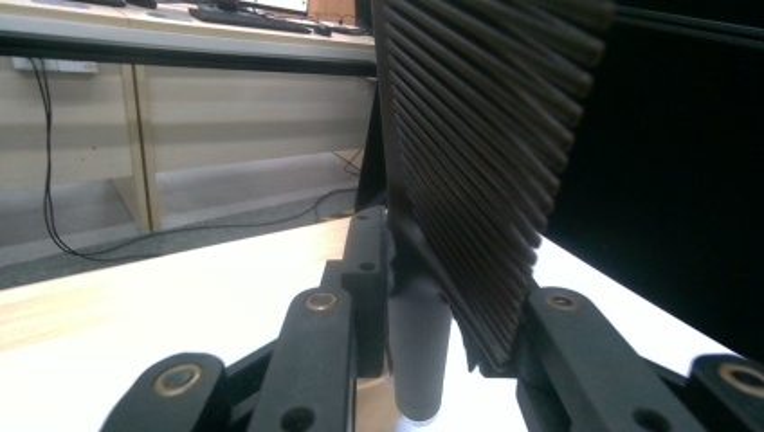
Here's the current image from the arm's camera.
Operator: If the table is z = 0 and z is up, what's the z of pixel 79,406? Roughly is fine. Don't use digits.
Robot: Zero centimetres.
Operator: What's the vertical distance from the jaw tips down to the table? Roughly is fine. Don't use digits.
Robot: Twenty centimetres.
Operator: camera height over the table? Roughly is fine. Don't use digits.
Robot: Twenty-six centimetres.
